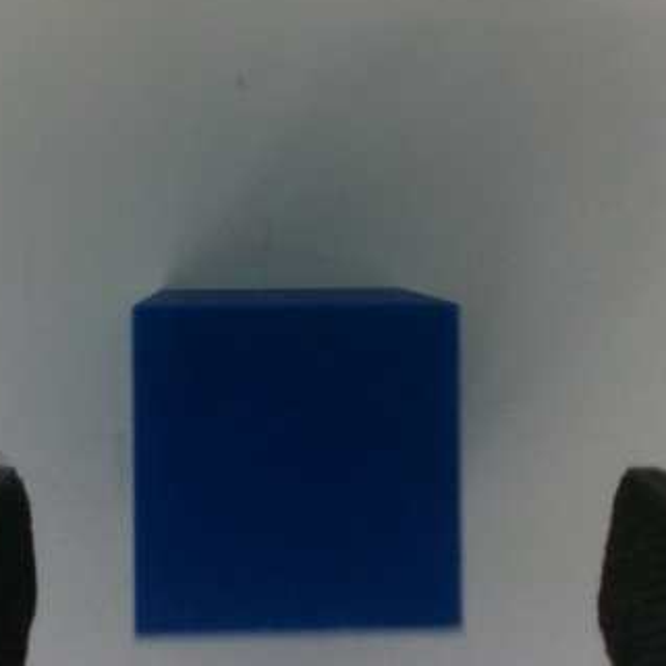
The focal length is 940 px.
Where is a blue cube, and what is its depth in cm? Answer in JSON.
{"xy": [297, 467], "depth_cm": 13.4}
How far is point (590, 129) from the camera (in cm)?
19.2
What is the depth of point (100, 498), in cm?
19.2
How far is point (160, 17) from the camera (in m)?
0.188
